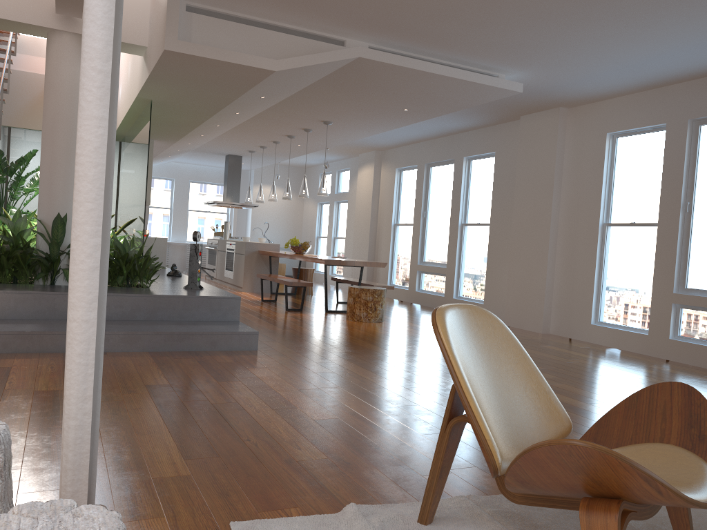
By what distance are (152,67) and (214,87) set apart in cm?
62

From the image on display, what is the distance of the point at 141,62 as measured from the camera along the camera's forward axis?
19.8ft

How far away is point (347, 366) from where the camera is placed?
4539 millimetres

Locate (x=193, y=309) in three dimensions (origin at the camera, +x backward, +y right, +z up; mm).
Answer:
(-5293, -1382, -385)

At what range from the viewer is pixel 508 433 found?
1.82 meters

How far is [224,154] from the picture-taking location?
1227 cm

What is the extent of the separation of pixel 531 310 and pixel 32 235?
5587 millimetres

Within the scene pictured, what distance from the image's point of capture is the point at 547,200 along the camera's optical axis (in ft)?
24.2

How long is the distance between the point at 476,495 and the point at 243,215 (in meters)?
13.2

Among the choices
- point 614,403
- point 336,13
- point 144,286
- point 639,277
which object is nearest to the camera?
point 614,403

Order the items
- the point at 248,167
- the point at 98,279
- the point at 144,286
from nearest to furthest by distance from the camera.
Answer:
the point at 98,279 → the point at 144,286 → the point at 248,167

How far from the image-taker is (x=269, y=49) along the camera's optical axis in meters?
5.07

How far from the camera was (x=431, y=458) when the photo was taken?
8.73 feet

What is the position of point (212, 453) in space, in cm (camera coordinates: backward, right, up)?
(-254, -59, -78)

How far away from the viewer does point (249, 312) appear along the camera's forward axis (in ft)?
24.2

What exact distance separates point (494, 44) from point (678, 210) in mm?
2468

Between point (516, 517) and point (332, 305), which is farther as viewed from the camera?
point (332, 305)

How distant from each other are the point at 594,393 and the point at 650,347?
2341 mm

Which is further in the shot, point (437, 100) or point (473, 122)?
point (473, 122)

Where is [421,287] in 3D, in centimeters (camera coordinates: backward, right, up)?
(-1020, 113, -37)

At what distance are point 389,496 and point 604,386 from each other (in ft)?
9.30

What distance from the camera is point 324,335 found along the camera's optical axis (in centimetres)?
598

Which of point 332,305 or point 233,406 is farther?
point 332,305
